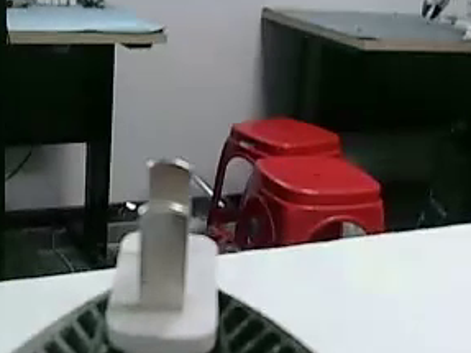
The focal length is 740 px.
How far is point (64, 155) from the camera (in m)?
1.658
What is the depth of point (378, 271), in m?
0.461
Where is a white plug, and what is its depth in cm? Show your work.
Pixel: (164, 289)
Endpoints: (107, 323), (215, 323)
Size in the image = 215 - 107 = 108 px
True size: about 1.6 cm
Depth = focal length * true size / size in the image = 740 * 1.6 / 108 = 11.0 cm
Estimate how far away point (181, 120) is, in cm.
186.6
